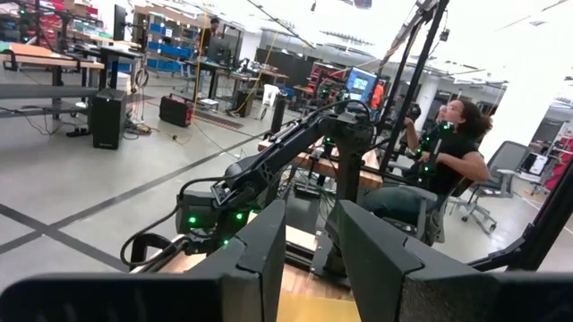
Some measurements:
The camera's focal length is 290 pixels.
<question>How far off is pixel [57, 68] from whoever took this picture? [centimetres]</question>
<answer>319.7 centimetres.</answer>
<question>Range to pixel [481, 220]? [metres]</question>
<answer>3.708 metres.</answer>
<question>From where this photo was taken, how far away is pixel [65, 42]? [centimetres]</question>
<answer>328.4 centimetres.</answer>
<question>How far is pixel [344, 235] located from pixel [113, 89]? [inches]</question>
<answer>161.6 inches.</answer>
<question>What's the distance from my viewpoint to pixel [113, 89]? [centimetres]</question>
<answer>347.9 centimetres.</answer>
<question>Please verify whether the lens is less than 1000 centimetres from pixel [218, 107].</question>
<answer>Yep.</answer>
